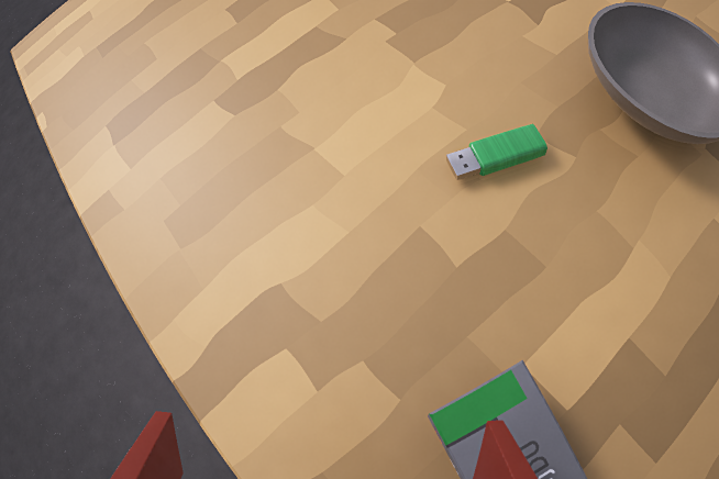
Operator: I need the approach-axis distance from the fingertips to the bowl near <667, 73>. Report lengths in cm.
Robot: 11.8 centimeters.
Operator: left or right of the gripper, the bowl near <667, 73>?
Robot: Right.
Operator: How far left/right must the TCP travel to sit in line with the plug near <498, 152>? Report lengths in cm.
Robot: Right 7.4 centimeters.
